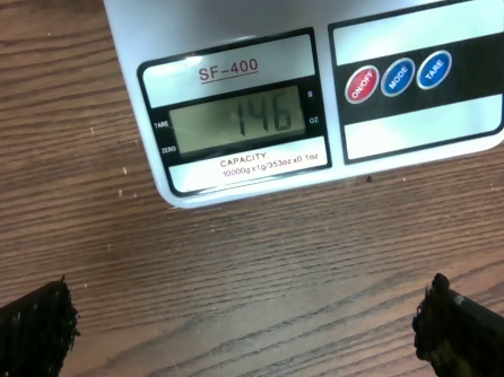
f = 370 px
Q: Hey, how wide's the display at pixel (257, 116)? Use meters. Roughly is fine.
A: Roughly 0.02 meters
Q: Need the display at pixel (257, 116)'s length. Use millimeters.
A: Roughly 51 millimeters
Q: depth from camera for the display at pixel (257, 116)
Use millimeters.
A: Roughly 147 millimeters
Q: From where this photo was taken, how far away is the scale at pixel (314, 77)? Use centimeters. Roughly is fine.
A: Roughly 14 centimeters
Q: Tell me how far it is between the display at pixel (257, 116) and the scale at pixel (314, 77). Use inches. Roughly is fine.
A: Roughly 1 inch
